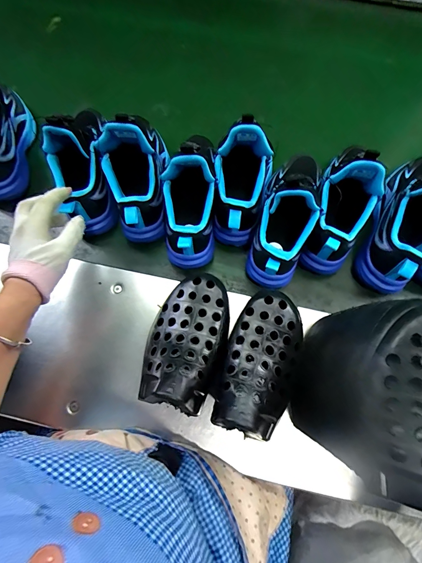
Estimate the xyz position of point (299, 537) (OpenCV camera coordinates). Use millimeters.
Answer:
(159, 463, 534)

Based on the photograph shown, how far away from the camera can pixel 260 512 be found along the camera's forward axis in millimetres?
362

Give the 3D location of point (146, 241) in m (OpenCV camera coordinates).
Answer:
(-0.104, -0.064, 0.496)

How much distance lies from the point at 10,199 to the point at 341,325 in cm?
54.1

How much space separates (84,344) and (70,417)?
0.10 metres

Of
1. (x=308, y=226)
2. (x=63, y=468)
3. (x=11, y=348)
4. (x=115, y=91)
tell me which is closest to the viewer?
(x=63, y=468)

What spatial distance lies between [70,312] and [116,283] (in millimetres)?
79

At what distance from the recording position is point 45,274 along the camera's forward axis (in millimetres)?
349

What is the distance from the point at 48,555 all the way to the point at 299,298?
410mm

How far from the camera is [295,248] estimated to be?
1.377 ft

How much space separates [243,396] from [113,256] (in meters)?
0.34

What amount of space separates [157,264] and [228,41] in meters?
0.67

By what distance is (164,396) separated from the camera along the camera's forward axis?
0.27 m

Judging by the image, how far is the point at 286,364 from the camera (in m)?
0.31

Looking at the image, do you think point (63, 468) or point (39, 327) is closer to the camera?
point (63, 468)

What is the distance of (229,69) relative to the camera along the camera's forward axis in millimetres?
858

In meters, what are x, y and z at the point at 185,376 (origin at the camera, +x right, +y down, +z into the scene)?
(-0.023, 0.089, 0.282)

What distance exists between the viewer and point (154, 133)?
1.810ft

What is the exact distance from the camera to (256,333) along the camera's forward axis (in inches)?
12.07

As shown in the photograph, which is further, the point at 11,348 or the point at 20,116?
the point at 20,116

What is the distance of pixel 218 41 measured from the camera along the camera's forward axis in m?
0.78

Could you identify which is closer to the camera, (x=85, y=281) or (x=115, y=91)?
(x=85, y=281)

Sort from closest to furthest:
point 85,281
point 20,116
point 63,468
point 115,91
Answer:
point 63,468
point 85,281
point 20,116
point 115,91
